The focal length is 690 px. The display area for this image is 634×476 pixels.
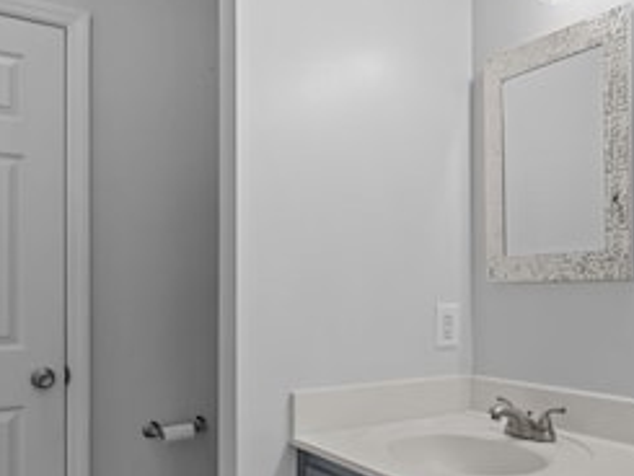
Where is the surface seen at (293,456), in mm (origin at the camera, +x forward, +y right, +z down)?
(1656, -43, 530)

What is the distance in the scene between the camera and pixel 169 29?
268 centimetres

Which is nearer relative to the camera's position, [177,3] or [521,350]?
[521,350]

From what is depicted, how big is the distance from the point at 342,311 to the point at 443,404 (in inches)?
16.1

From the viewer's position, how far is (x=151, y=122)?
261 centimetres

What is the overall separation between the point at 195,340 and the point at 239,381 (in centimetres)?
101

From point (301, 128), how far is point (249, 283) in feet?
1.31

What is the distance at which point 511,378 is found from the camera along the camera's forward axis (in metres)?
1.77

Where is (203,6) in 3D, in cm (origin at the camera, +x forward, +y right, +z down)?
(273, -37, -82)

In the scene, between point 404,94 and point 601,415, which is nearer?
point 601,415

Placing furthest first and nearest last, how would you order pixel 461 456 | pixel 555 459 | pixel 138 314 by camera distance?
1. pixel 138 314
2. pixel 461 456
3. pixel 555 459

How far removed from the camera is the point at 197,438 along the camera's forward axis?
2.56 metres

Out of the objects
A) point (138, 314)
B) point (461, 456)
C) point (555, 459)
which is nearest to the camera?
point (555, 459)

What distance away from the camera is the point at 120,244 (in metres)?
2.52

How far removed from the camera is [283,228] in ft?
5.57

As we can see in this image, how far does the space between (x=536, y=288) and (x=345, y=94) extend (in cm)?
70

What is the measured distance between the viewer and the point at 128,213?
2.55m

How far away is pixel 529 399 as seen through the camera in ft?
5.52

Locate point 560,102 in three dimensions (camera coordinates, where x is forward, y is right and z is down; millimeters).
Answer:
(1671, 618, -340)

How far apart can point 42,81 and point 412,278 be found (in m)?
1.38

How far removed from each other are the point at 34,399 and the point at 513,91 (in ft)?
5.73

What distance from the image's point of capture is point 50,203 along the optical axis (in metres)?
2.44
